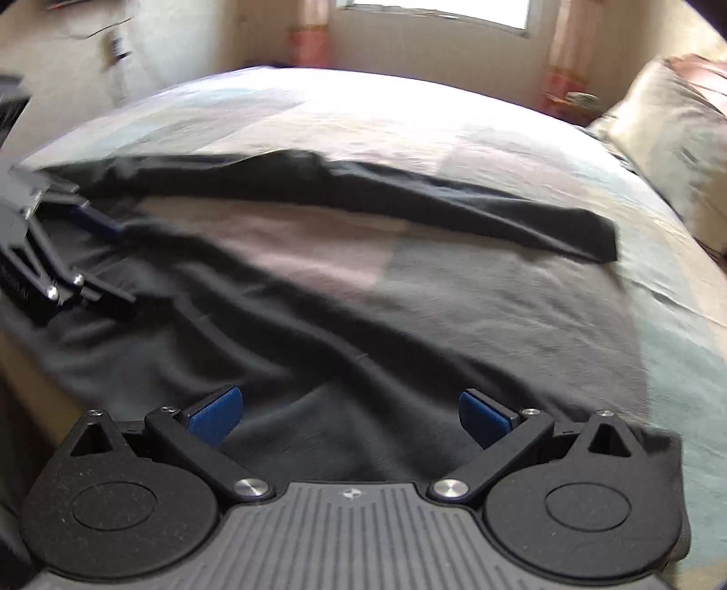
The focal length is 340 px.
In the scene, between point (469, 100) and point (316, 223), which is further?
point (469, 100)

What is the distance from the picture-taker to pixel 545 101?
1662 mm

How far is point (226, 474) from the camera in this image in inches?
2.41

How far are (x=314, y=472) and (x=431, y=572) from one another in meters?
0.118

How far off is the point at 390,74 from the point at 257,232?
2.445m

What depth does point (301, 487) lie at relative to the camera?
0.191 ft

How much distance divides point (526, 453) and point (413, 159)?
430 millimetres

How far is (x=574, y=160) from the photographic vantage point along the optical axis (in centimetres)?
56.0

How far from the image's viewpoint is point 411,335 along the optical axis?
0.194 m

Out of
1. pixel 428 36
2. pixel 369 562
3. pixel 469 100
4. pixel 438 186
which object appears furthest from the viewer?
pixel 428 36

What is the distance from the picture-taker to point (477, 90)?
6.195 ft

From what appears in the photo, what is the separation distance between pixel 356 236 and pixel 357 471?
0.633 ft

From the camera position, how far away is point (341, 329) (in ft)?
0.654

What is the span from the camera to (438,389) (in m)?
0.177

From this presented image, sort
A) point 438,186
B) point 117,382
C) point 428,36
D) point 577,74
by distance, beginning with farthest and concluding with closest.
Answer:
point 428,36
point 577,74
point 438,186
point 117,382

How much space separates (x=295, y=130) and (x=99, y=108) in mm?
1648

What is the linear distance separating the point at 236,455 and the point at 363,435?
0.063 m

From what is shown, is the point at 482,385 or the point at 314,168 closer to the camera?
the point at 482,385

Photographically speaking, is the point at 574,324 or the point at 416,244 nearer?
the point at 574,324

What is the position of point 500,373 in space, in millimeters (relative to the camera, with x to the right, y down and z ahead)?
(88, 37, 189)

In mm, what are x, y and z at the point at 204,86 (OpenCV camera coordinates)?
(-480, -724, 826)

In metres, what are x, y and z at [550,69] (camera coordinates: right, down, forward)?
(1.291, -1.612, 1.521)

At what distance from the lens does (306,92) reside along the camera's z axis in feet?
2.339
